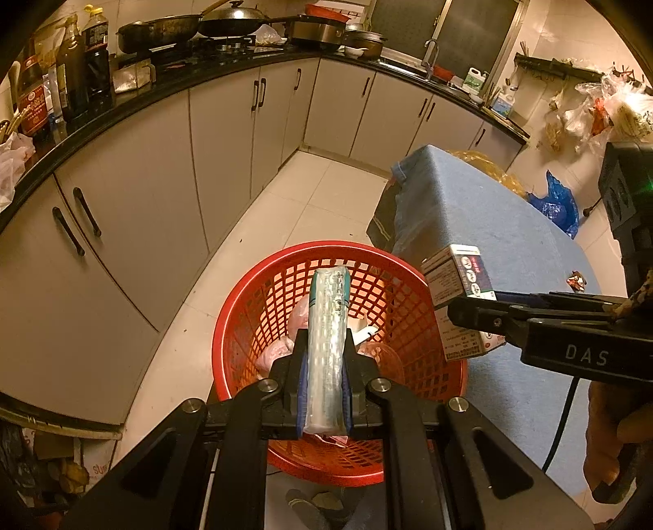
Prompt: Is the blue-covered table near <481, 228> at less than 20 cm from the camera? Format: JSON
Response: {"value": false}

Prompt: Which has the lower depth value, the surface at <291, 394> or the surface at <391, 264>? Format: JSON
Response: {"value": "surface at <291, 394>"}

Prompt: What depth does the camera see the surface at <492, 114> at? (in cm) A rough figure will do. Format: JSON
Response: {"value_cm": 113}

